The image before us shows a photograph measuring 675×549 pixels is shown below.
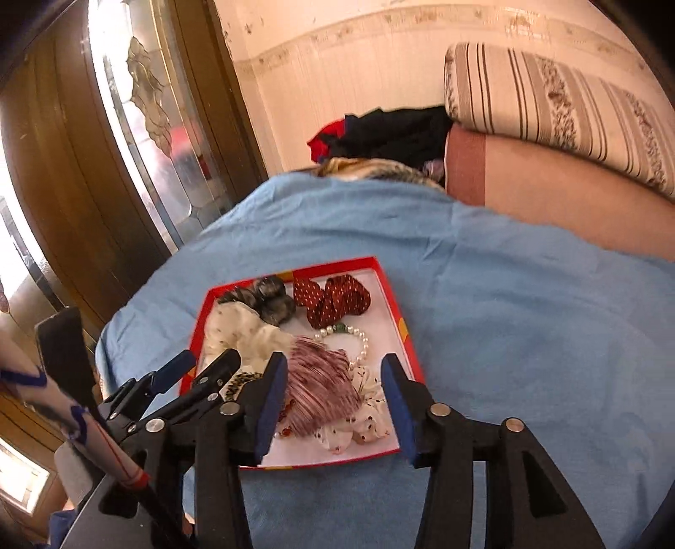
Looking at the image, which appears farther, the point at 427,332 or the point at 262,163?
the point at 262,163

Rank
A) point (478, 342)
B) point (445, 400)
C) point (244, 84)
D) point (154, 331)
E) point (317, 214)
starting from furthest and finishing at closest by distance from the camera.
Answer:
1. point (244, 84)
2. point (317, 214)
3. point (154, 331)
4. point (478, 342)
5. point (445, 400)

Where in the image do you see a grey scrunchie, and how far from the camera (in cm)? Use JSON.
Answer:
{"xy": [269, 297], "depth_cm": 31.4}

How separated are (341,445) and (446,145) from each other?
26.59 inches

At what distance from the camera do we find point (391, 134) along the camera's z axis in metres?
0.628

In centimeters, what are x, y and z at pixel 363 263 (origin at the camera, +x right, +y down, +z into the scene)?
(4.4, -4.1, 37.5)

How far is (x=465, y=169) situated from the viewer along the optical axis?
1.631ft

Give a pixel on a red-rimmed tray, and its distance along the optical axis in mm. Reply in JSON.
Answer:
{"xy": [397, 322], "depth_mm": 292}

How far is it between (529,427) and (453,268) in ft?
0.830

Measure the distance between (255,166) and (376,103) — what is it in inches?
24.89

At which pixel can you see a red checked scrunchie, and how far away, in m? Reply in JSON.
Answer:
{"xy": [317, 390], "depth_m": 0.205}

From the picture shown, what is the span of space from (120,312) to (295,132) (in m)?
0.990

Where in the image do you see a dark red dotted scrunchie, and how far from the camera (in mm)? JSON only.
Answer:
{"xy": [331, 297], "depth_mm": 311}

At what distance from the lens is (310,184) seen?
0.642 m

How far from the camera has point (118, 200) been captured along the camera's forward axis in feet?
2.034

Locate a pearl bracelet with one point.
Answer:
(359, 341)

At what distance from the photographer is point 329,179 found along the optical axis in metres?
0.646

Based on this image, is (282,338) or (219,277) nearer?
(282,338)

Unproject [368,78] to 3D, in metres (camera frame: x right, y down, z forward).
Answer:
(0.123, -0.736, 0.665)

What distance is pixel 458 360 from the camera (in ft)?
0.838

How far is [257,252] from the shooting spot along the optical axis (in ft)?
1.603

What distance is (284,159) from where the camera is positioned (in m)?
1.144
